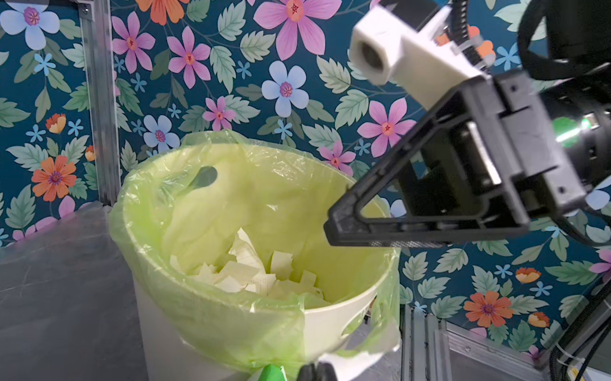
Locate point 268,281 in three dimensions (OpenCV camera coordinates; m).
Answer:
(-0.052, 0.120, 0.440)

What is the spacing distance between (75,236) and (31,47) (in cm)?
31.3

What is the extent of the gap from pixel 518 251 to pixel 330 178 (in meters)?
0.393

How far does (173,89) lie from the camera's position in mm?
622

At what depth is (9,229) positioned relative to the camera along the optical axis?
22.98 inches

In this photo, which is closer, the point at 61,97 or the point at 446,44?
the point at 446,44

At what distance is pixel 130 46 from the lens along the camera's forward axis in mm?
614

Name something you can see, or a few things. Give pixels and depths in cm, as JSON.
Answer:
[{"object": "yellow-green liner", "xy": [227, 192], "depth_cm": 42.4}]

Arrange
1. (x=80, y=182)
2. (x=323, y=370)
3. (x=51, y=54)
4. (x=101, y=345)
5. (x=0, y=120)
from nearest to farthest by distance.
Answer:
(x=323, y=370) → (x=101, y=345) → (x=0, y=120) → (x=51, y=54) → (x=80, y=182)

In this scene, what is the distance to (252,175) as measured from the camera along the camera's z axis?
1.358ft

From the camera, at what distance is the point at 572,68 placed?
155 millimetres

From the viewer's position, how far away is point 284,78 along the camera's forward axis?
550 millimetres

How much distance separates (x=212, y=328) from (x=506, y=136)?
0.206 meters

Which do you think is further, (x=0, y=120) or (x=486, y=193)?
(x=0, y=120)

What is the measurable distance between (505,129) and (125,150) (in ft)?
2.493

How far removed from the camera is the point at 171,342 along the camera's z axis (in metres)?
0.259

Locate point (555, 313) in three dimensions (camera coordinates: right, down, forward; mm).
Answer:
(477, 221, 564)

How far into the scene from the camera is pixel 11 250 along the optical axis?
0.576 meters
